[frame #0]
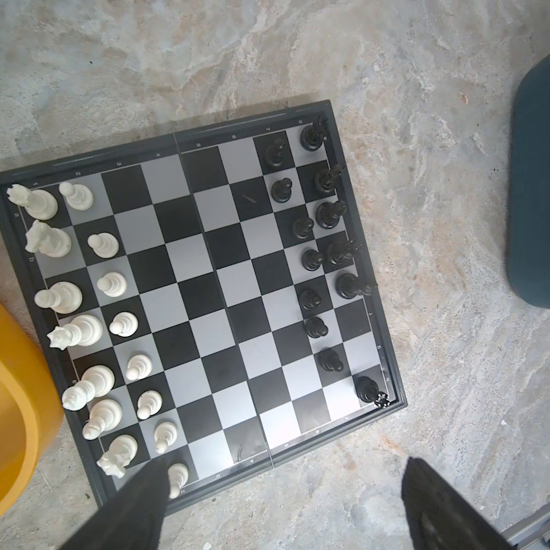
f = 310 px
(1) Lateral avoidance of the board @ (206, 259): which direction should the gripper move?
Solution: Right
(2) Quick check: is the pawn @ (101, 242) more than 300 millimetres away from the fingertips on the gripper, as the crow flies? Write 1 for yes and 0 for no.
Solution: 0
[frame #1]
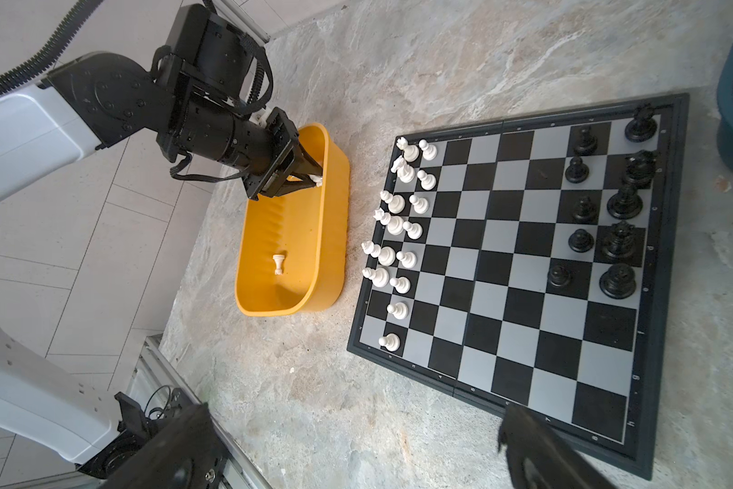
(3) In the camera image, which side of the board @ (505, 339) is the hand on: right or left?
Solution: Left
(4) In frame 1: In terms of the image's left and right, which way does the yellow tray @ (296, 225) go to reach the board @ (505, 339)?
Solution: Right
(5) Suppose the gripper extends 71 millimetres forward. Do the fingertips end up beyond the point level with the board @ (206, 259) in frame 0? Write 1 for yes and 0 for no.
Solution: 0
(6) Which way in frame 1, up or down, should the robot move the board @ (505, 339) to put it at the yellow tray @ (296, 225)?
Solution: Up
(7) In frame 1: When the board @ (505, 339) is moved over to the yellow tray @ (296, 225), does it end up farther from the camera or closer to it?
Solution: Farther
